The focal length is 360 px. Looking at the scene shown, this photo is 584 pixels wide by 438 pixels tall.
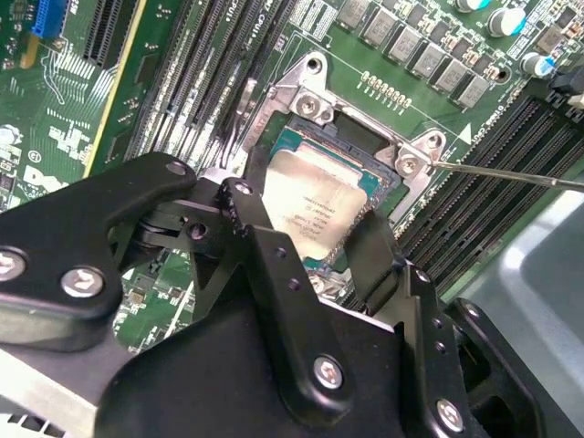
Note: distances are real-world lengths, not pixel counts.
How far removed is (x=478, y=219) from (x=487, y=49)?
2.78 inches

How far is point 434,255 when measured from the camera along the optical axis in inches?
6.74

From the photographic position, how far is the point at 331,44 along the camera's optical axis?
0.129m

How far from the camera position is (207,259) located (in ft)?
0.365

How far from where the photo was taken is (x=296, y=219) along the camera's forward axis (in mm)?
152

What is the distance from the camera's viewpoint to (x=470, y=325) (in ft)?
0.354

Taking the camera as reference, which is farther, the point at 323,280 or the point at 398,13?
the point at 323,280

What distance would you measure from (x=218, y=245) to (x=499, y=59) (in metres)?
0.121

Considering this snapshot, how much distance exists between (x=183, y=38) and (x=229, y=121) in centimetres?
3.3

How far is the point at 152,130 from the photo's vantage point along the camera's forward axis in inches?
5.61

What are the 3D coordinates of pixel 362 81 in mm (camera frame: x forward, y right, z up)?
(135, 27, 51)

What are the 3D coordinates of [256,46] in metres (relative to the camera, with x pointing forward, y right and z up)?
(0.129, -0.012, 0.061)

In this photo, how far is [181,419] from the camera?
51 millimetres

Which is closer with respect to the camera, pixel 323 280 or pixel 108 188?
pixel 108 188

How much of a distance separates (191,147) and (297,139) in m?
0.043

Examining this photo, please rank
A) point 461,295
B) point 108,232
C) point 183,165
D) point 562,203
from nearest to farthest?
point 108,232 < point 183,165 < point 562,203 < point 461,295

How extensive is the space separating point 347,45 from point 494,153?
0.240 ft

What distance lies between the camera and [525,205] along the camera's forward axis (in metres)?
0.157

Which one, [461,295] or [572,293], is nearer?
[572,293]

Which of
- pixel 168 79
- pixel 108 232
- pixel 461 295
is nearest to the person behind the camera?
pixel 108 232

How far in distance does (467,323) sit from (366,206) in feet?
0.201

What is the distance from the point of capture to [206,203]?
108mm

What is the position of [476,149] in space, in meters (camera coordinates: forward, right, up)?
(0.148, 0.077, 0.028)
